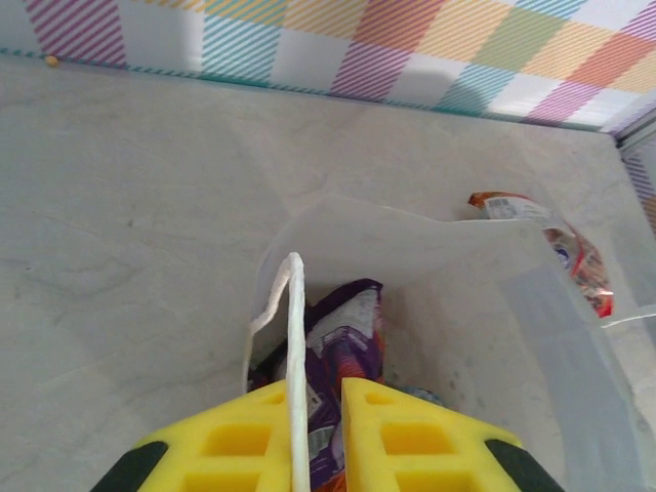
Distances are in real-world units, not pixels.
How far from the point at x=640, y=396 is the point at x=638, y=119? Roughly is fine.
Estimated: 20 in.
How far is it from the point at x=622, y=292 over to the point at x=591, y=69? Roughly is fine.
That's roughly 13 in.
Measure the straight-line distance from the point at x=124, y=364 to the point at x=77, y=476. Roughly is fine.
About 4 in.
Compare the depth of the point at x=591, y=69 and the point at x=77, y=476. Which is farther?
I'd go with the point at x=591, y=69.
